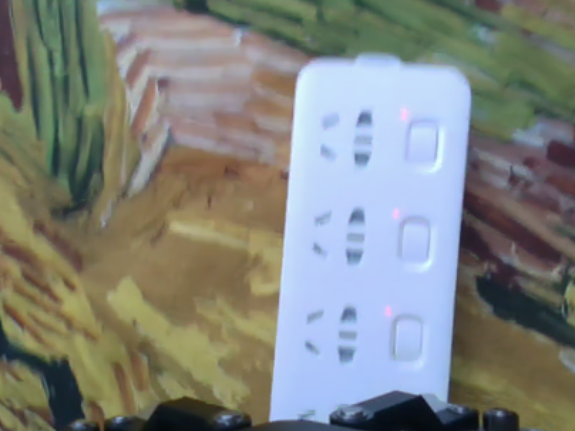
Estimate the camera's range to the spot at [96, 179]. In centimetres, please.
29.8 centimetres
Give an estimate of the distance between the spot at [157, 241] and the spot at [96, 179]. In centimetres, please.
4.0 centimetres
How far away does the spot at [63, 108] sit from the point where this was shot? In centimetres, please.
29.8 centimetres
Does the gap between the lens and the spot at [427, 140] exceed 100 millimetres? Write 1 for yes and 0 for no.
1
